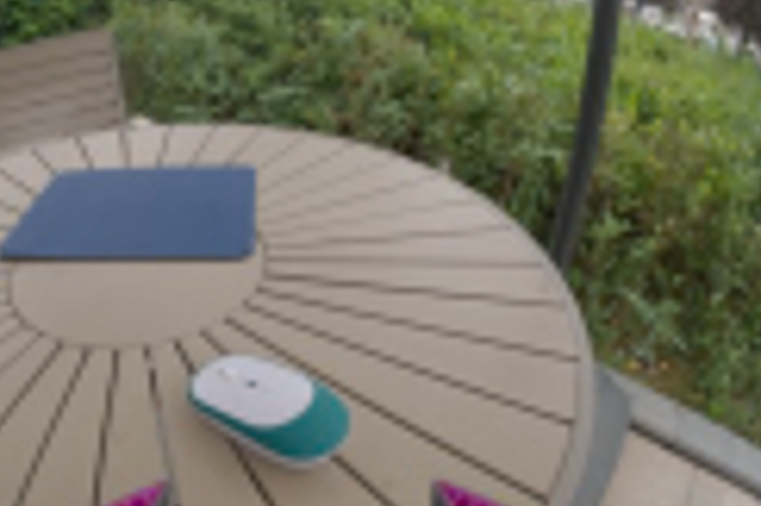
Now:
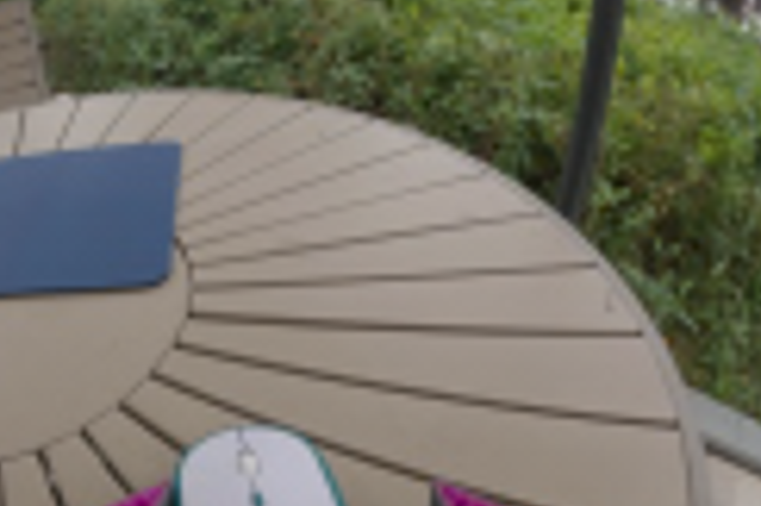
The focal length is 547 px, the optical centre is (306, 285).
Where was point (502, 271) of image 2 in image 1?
[472, 264]
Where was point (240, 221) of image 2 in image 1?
[298, 224]
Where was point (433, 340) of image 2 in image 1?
[417, 299]
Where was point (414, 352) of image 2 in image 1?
[404, 305]
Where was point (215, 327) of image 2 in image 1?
[282, 284]
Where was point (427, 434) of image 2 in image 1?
[406, 346]
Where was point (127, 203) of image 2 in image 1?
[220, 207]
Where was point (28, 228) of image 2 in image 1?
[149, 218]
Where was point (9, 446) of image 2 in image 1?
[154, 340]
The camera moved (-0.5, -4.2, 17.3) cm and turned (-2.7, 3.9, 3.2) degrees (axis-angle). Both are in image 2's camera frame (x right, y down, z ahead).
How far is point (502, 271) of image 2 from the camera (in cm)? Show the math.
In image 1: (472, 264)
Lens distortion: too large to triangulate
Depth ≈ 33.0 cm
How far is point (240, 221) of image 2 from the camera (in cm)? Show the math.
In image 1: (298, 224)
Lens distortion: small
With the camera's turn undone = (298, 224) rotated by (2.7, -3.9, -3.2) degrees = (256, 199)
Parallax in y = 199 − 221 = -22 px
Pixels from centre = 199 − 285 = -86 px
Depth = (focal length × move down − pixels from centre × move ahead) / parallax = (547 × (-4.2) − (-86) × 17.3) / (-22) = (-2297.4 − (-1487.8)) / (-22) = -809.6 / (-22) = 36.8 cm
